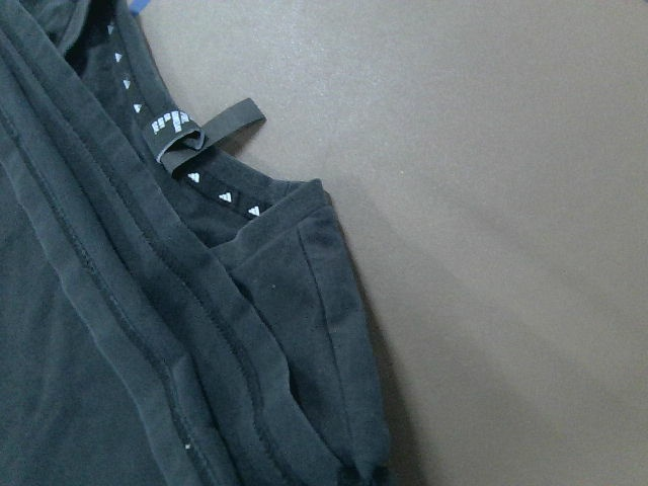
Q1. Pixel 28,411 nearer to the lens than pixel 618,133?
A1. no

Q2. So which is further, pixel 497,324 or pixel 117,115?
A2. Of pixel 497,324 and pixel 117,115, the one farther from the camera is pixel 117,115.

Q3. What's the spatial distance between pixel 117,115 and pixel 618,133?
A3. Measured in 3D, the distance from pixel 117,115 to pixel 618,133 is 24.5 centimetres.

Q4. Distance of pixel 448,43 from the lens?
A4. From where the picture was taken, pixel 448,43 is about 21.9 centimetres away.

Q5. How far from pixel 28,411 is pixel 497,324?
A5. Measured in 3D, the distance from pixel 497,324 to pixel 28,411 is 22.7 centimetres.

